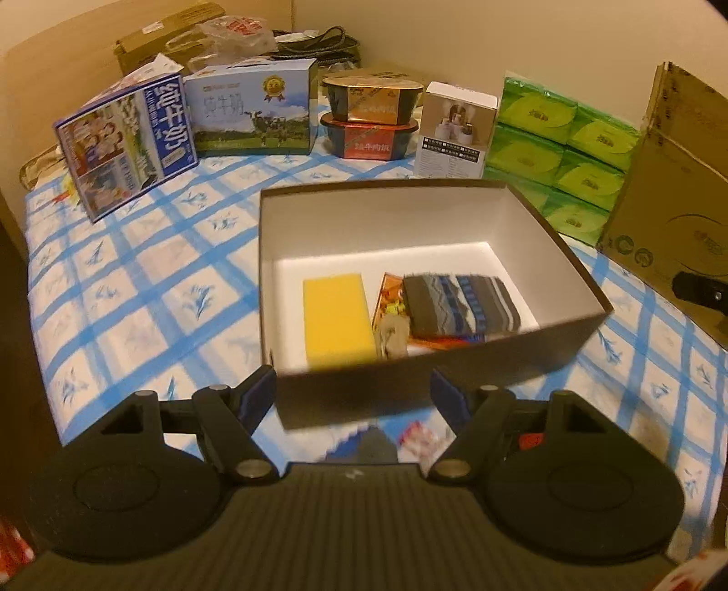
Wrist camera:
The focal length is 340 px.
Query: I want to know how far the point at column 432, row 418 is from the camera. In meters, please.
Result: 0.322 meters
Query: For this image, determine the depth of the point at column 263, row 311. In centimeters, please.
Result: 26.6 centimeters
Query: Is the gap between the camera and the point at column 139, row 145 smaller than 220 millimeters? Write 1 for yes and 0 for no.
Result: 0
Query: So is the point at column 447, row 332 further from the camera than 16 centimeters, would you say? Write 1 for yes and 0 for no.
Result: 1
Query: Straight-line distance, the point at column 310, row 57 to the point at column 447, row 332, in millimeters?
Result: 1137 millimeters
